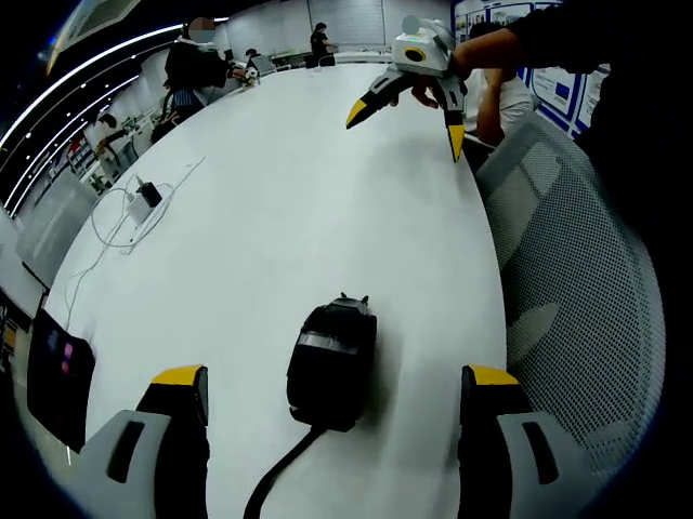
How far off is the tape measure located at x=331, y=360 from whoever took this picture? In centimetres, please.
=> It's about 10.7 centimetres away.
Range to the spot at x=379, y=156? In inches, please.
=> Roughly 14.1 inches from the viewpoint.
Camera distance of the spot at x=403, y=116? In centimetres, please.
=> Somewhere near 46.6 centimetres.
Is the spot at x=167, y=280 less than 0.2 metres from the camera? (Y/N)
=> N
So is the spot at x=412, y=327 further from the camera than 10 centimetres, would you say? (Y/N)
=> Y
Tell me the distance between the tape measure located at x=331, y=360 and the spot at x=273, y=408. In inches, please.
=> Around 4.3 inches, point to point.
